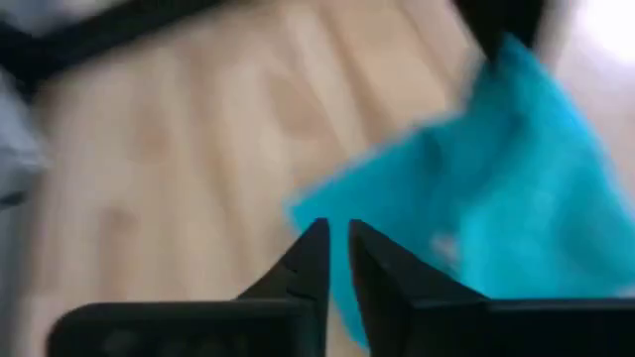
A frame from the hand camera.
Along where the gripper points, the separation between its tips and the teal microfiber towel located at <494, 179> is 5.6 centimeters.
The TCP must translate sideways to align with the teal microfiber towel located at <494, 179>, by 7.9 centimeters right.
